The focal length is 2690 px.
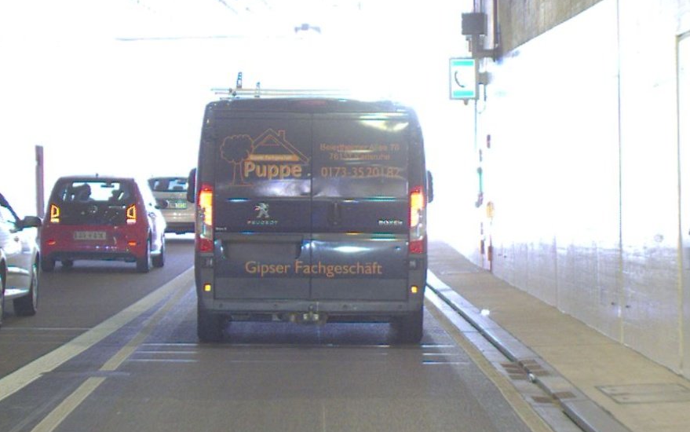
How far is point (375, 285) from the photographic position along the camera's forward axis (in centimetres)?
2277

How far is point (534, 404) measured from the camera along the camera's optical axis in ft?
59.1

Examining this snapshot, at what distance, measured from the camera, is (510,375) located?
2015 cm

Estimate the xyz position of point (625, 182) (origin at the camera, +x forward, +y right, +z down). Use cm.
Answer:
(2467, 256, -30)

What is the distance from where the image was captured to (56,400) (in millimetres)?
18027

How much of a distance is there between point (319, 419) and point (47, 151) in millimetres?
37910

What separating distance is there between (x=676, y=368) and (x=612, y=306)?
541cm

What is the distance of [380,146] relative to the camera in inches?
895

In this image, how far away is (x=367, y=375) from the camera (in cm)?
2009

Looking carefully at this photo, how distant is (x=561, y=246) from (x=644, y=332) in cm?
802

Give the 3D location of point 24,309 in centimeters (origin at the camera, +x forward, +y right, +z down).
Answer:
(2519, -301, 87)

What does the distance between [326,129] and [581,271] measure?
7049 millimetres

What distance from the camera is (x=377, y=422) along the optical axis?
16.7 meters

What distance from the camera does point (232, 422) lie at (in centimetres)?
1653

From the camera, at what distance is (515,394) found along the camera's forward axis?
61.4 feet

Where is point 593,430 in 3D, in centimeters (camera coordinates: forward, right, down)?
(1648, 151, 130)
